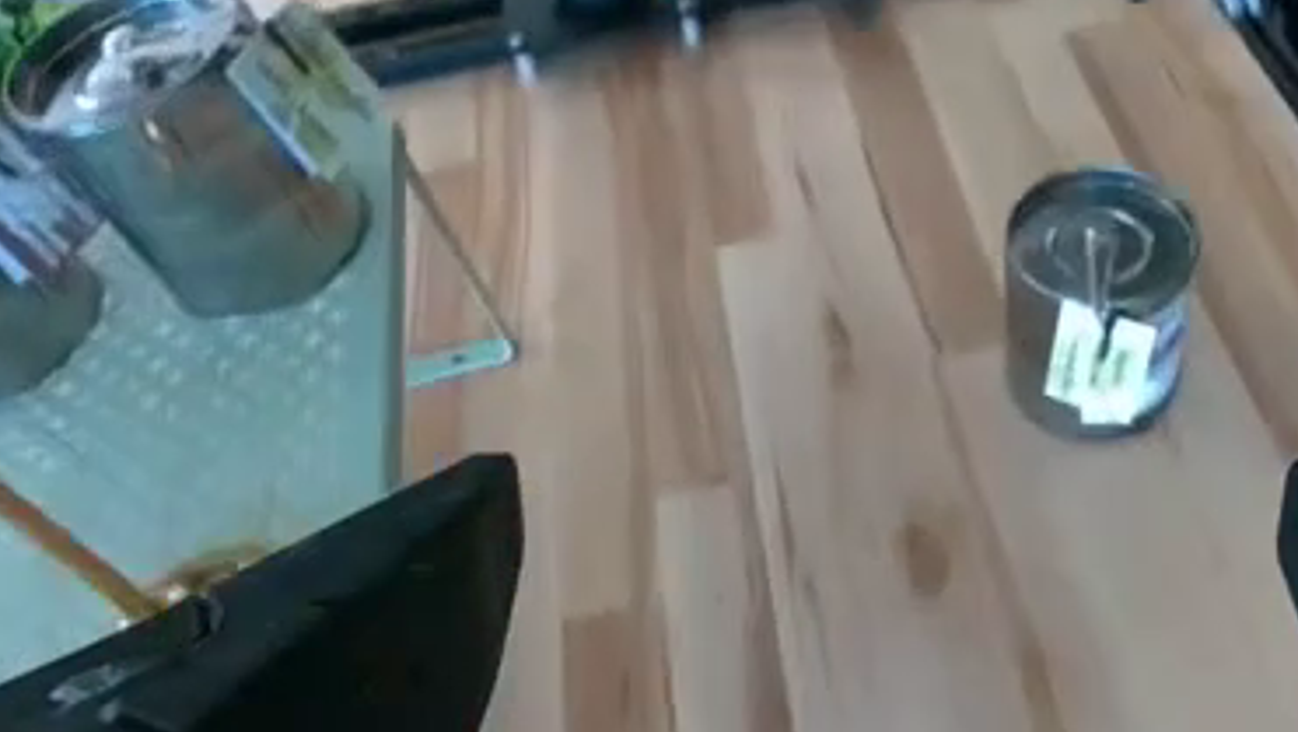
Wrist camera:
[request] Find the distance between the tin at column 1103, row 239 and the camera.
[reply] 45.2 centimeters
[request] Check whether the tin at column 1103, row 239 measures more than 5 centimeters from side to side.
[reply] Yes
